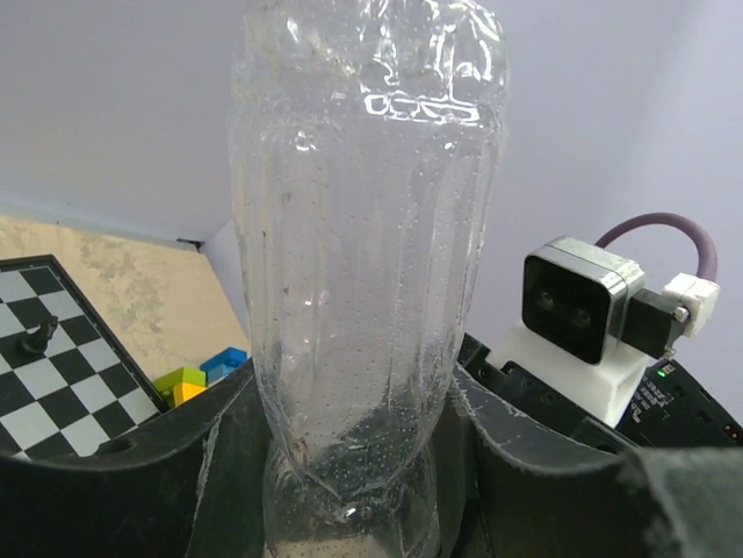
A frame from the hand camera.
> The chessboard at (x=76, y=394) closer than 73cm to the fingertips?
yes
> how much left or right till im lined up with the bottle
(Unit: cm) Use a full sentence.
Measured sideways from the fingers, the position of the bottle is 0.6cm right.
